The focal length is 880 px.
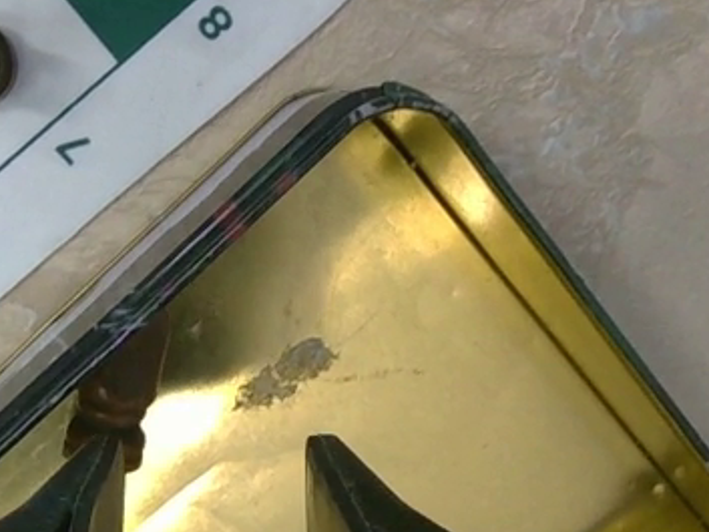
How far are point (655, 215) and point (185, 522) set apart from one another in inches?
5.02

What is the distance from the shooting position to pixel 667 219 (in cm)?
21.1

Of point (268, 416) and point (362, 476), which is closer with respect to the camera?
point (362, 476)

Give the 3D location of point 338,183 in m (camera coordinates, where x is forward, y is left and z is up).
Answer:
(0.188, 0.004, 0.017)

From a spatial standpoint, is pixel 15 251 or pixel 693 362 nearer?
pixel 15 251

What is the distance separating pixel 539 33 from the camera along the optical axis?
19.5 cm

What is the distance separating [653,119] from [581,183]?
0.067 ft

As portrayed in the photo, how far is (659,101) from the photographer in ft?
0.67

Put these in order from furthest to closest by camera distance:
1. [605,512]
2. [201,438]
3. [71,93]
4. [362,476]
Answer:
1. [605,512]
2. [201,438]
3. [71,93]
4. [362,476]

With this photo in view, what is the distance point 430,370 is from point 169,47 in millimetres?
90

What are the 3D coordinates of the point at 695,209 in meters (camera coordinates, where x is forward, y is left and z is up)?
(0.212, -0.076, 0.012)

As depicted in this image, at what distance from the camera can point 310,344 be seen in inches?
7.62

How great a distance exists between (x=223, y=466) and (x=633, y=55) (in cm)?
12.6

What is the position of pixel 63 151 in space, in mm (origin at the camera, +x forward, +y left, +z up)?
(173, 59, 23)

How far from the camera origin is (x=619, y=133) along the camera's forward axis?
8.02 inches

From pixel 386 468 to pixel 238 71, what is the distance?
9.5cm

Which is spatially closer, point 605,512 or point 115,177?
point 115,177

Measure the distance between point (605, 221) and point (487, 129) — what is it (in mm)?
36

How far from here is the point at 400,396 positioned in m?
0.20

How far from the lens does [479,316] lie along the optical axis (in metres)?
0.20

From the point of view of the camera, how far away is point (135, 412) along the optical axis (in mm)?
172

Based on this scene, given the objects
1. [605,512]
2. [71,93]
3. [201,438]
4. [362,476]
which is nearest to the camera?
[362,476]

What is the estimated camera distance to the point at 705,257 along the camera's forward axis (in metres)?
0.21
